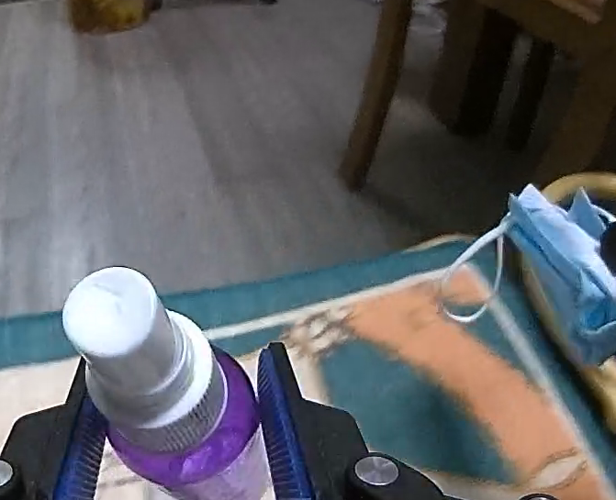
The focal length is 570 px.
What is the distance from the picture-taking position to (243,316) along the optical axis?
0.35 meters

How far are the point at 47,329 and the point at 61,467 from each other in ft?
0.89

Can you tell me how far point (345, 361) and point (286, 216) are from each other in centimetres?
45.6

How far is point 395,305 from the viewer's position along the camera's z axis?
0.38 metres

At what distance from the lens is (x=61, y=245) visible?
2.234 feet

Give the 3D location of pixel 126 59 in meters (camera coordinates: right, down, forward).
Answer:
(-0.362, -0.393, 1.068)

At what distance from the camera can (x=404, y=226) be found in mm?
800

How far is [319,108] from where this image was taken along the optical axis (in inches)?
39.28

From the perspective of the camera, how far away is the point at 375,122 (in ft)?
2.52

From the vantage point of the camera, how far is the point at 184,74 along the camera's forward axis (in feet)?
3.40

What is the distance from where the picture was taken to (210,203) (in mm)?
777

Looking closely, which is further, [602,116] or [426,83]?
[426,83]

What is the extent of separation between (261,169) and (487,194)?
365 millimetres

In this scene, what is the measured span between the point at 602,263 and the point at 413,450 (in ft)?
0.52

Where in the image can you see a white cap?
[176,402]

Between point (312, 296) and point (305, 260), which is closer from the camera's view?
point (312, 296)

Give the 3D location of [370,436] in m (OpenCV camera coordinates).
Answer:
(0.038, 0.105, 0.309)

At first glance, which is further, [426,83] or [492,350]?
[426,83]
